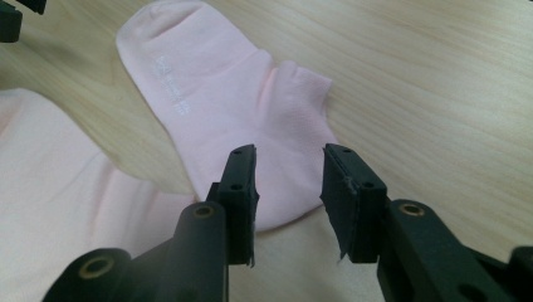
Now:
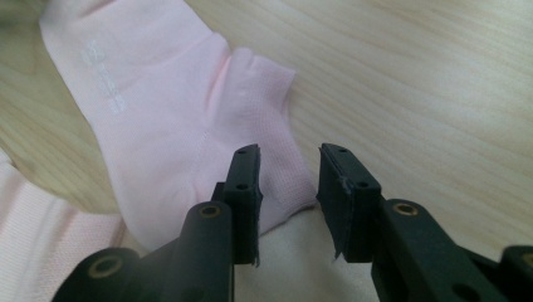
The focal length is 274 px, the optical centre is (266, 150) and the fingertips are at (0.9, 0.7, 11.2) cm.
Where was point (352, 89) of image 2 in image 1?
[380, 95]
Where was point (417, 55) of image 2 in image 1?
[437, 66]
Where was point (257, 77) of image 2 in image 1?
[300, 84]
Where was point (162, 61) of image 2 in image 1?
[218, 72]
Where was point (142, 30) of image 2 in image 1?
[200, 48]
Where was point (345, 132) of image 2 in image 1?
[375, 131]
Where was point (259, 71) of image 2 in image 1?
[302, 79]
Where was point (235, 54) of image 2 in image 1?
[281, 66]
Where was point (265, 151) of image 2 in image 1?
[309, 145]
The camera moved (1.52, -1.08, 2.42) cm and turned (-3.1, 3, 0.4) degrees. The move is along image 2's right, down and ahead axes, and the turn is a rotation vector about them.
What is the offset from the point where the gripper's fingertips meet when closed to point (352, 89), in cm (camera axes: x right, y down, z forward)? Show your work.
Same point in image 1: (380, 95)
Lens distortion: small
Corrected for the turn = (380, 95) rotated by (3.1, -3, -0.4) degrees = (364, 80)
Parallax in x = 364 - 352 = 12 px
Pixels from centre = 364 - 266 = 98 px
Depth = (focal length × move right - pixels from centre × move ahead) / parallax = (274 × 1.52 - 98 × 2.42) / 12 = (416.48 - 237.16) / 12 = 179.32 / 12 = 14.9 cm
Right of the camera = (x - centre x) × depth / focal length = (352 - 266) × 14.9 / 274 = 4.7 cm
Down from the camera = (y - centre y) × depth / focal length = (89 - 150) × 14.9 / 274 = -3.3 cm
Offset = (right, down, depth) - fingertips = (4.7, -3.3, 14.9) - (0.9, 0.7, 11.2) = (3.8, -4.0, 3.7) cm
Between the fingers? no
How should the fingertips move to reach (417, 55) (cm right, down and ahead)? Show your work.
Same point in image 1: (437, 66)
Lens distortion: small
Corrected for the turn = (437, 66) rotated by (3.1, -3, -0.4) degrees = (420, 51)
Parallax in y = 51 - 55 = -4 px, too small to triangulate
Depth ≈ 15.2 cm
Right of the camera = (x - centre x) × depth / focal length = (417 - 266) × 15.2 / 274 = 8.4 cm
Down from the camera = (y - centre y) × depth / focal length = (55 - 150) × 15.2 / 274 = -5.3 cm
Offset = (right, down, depth) - fingertips = (8.4, -5.3, 15.2) - (0.9, 0.7, 11.2) = (7.5, -6.0, 4.0) cm
Between the fingers? no
